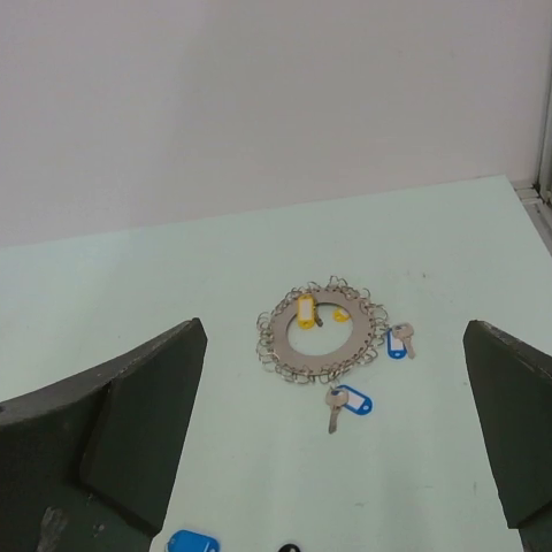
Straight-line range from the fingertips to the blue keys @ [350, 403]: 0.35m.
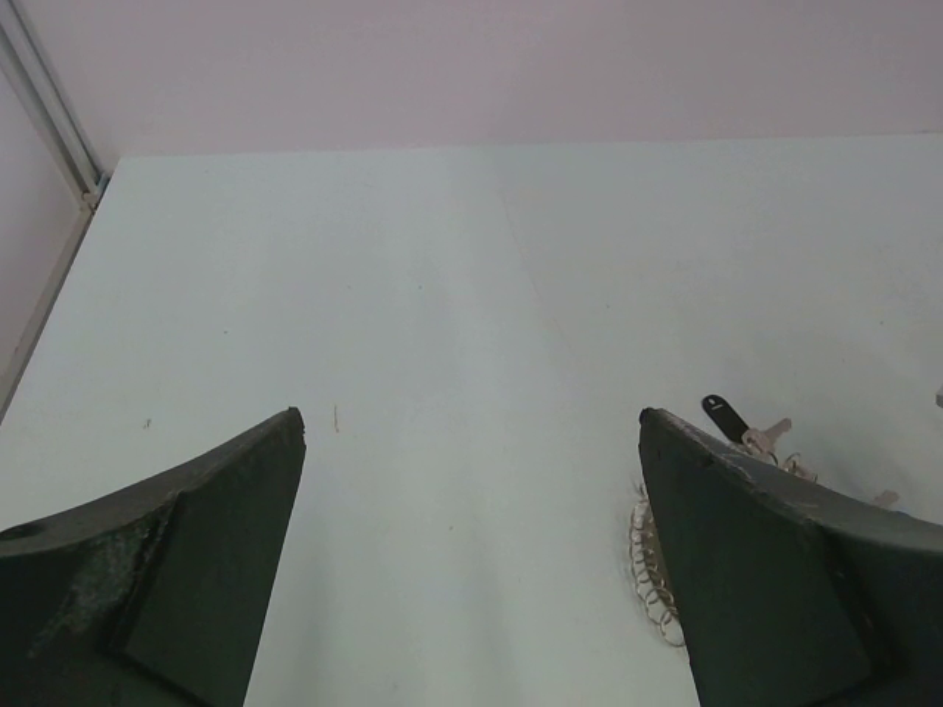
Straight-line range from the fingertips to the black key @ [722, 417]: 0.37m.
